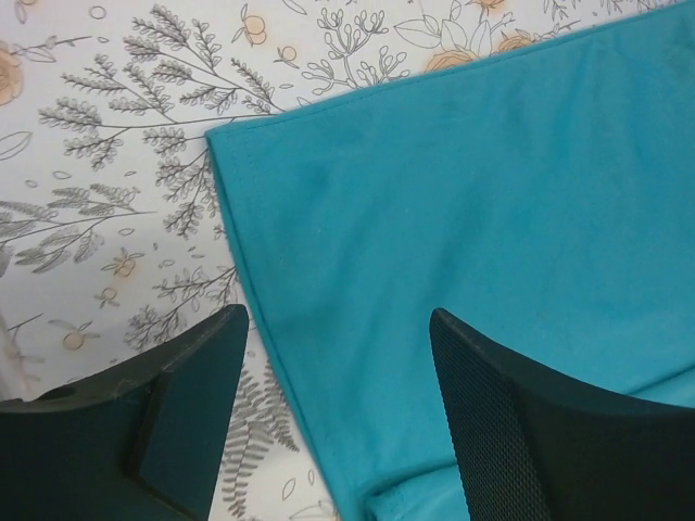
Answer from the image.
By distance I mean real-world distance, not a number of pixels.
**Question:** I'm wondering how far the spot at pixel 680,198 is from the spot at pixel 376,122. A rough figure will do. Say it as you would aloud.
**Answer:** Eight inches.

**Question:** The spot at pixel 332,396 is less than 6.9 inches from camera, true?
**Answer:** No.

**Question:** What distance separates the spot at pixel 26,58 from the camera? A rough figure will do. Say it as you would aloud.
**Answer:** Seven inches.

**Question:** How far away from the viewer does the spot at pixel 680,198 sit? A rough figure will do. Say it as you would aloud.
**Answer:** Ten inches.

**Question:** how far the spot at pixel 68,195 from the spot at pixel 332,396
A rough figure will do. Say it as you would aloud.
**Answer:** Six inches.

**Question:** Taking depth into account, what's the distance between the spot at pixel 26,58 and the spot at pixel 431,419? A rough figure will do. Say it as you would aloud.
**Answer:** Ten inches.

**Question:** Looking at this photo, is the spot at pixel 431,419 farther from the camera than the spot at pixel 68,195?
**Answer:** Yes.

